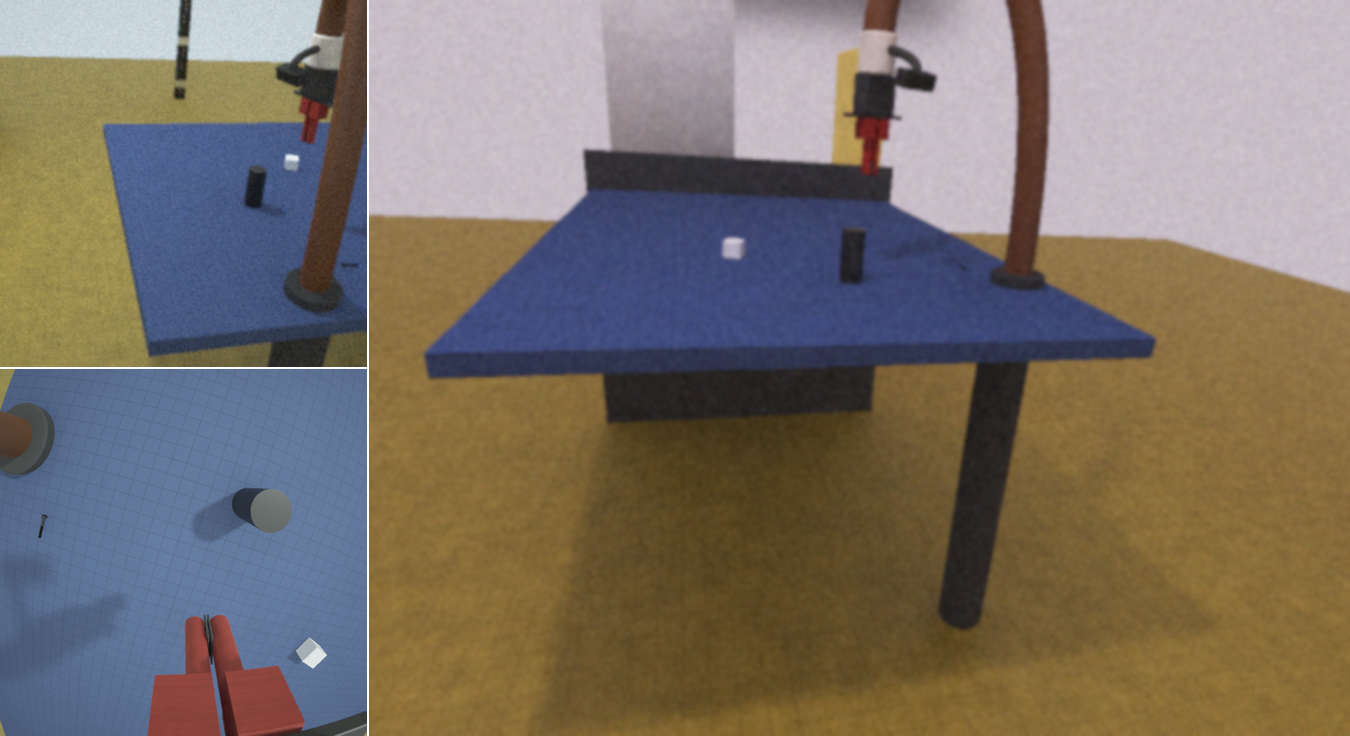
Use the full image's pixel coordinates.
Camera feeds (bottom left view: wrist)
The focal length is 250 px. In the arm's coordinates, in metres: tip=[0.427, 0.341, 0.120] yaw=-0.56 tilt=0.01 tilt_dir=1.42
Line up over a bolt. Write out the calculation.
Bolt: at (44, 518)
Spot straight below the gripper: (195, 555)
Error right in the image ≈ -0.180 m
Error up in the image ≈ 0.054 m
Image right, in the arm's axes = (cos(yaw), sin(yaw)) = (cos(-0.56), sin(-0.56)) = (0.847, -0.531)
Image up, in the arm's axes = (-sin(yaw), cos(yaw)) = (0.531, 0.847)
Move = error right × image right + error up × image up = -0.180 × (0.847, -0.531) + 0.054 × (0.531, 0.847) = (-0.124, 0.141) m
New position = tip + move = (0.427, 0.341) + (-0.124, 0.141) = (0.303, 0.482) m
Distance to move = √((-0.124)² + 0.141²) = 0.188 m
Lined up before moving (within 0.02 m)? 0.188 ≥ 0.02, so no
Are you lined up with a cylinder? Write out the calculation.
Cylinder: at (263, 508)
Spot straight below the gripper: (195, 555)
Error right in the image ≈ 0.054 m
Error up in the image ≈ 0.060 m
Image right, in the arm's axes = (cos(yaw), sin(yaw)) = (cos(-0.56), sin(-0.56)) = (0.847, -0.531)
Image up, in the arm's axes = (-sin(yaw), cos(yaw)) = (0.531, 0.847)
Move = error right × image right + error up × image up = 0.054 × (0.847, -0.531) + 0.060 × (0.531, 0.847) = (0.078, 0.022) m
New position = tip + move = (0.427, 0.341) + (0.078, 0.022) = (0.505, 0.363) m
Distance to move = √(0.078² + 0.022²) = 0.081 m
Lined up (within 0.02 m)? 0.081 ≥ 0.02, so no
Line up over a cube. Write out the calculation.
Cube: at (310, 652)
Spot straight below the gripper: (195, 555)
Error right in the image ≈ 0.157 m
Error up in the image ≈ -0.139 m
Image right, in the arm's axes = (cos(yaw), sin(yaw)) = (cos(-0.56), sin(-0.56)) = (0.847, -0.531)
Image up, in the arm's axes = (-sin(yaw), cos(yaw)) = (0.531, 0.847)
Move = error right × image right + error up × image up = 0.157 × (0.847, -0.531) + (-0.139) × (0.531, 0.847) = (0.059, -0.201) m
New position = tip + move = (0.427, 0.341) + (0.059, -0.201) = (0.486, 0.140) m
Distance to move = √(0.059² + (-0.201)²) = 0.209 m
Lined up before moving (within 0.02 m)? 0.209 ≥ 0.02, so no
